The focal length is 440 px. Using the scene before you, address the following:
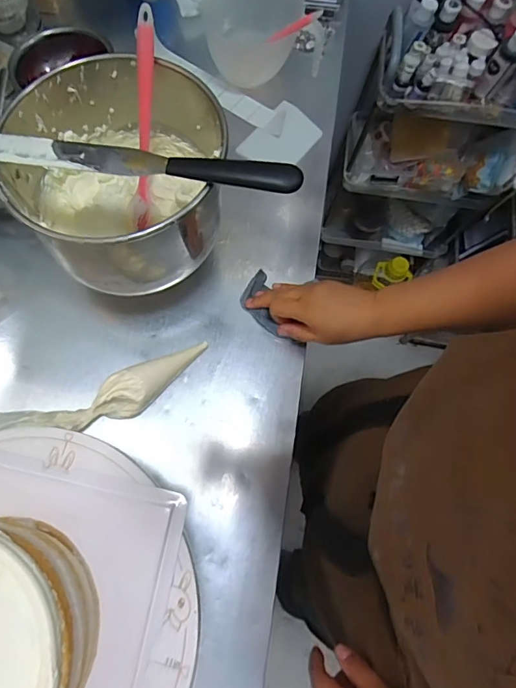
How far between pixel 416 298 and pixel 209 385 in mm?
261

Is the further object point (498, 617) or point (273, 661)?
point (273, 661)

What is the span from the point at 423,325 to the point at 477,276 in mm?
70

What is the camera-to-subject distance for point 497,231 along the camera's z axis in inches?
43.09

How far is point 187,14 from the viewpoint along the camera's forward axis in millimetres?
735

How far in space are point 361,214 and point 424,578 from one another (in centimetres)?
105.5

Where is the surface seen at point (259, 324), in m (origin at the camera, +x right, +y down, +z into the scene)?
(-0.002, -0.029, 0.586)

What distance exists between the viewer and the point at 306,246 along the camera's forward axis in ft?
4.840

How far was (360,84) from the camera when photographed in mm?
1155

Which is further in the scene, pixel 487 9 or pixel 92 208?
pixel 487 9

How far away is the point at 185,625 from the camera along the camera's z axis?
1.179 feet

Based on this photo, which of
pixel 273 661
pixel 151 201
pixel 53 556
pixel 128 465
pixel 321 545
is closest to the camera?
pixel 53 556

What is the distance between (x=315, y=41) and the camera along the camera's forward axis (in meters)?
0.729

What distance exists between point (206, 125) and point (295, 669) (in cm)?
127.1

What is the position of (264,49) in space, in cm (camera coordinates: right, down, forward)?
(0.7, -44.2, 63.0)

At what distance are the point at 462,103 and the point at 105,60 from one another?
0.628 m

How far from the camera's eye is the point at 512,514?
0.218 m

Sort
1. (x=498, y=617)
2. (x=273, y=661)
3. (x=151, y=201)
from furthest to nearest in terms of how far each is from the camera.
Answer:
(x=273, y=661) → (x=151, y=201) → (x=498, y=617)

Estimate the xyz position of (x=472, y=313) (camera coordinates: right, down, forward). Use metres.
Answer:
(0.207, -0.034, 0.468)

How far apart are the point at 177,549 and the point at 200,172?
32.4cm

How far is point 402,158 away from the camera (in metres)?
0.978

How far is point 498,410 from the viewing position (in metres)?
0.235

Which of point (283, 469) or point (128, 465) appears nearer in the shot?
point (128, 465)
